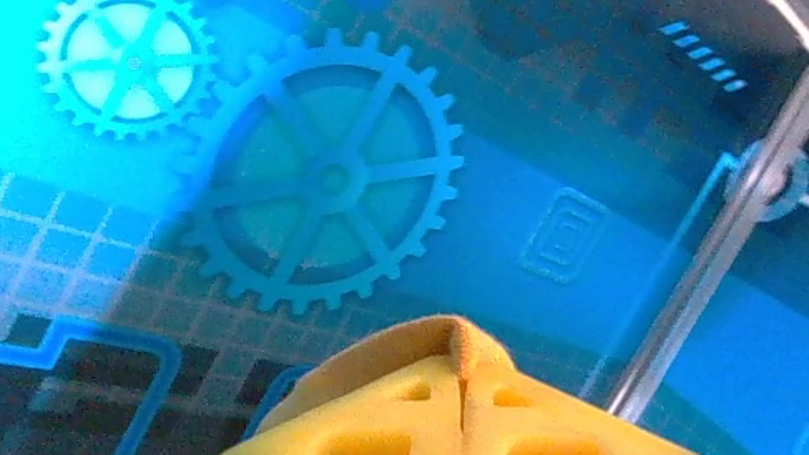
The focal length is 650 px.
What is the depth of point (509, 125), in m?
0.702
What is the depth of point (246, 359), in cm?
63.7
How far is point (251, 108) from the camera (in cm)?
55.3
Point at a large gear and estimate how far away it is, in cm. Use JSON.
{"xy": [318, 171], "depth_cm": 60.7}
